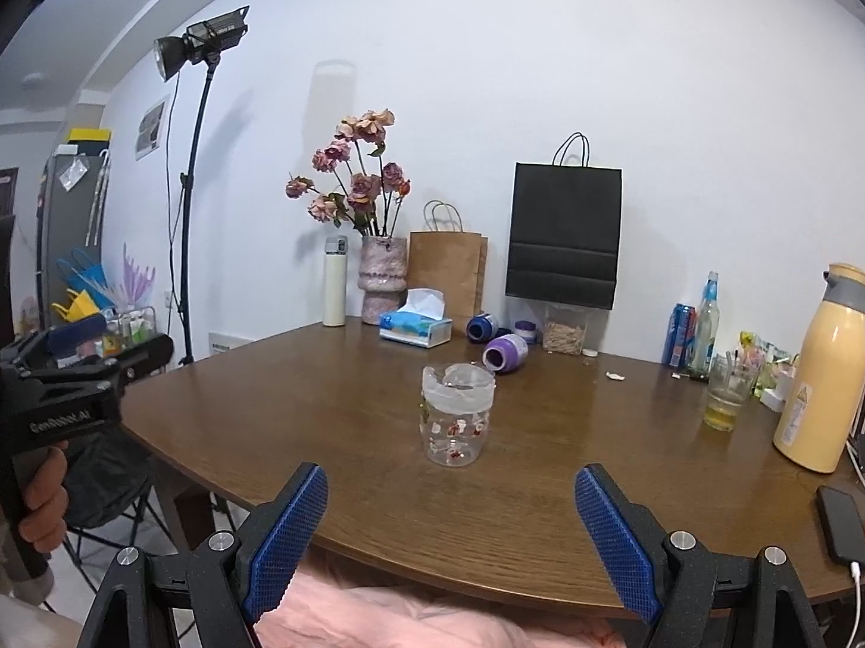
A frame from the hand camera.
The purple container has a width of 67 mm.
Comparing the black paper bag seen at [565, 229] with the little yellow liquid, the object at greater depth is the black paper bag.
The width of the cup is 66 mm.
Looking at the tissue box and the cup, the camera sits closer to the cup.
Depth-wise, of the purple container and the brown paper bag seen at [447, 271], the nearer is the purple container.
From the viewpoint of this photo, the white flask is 884 mm away.
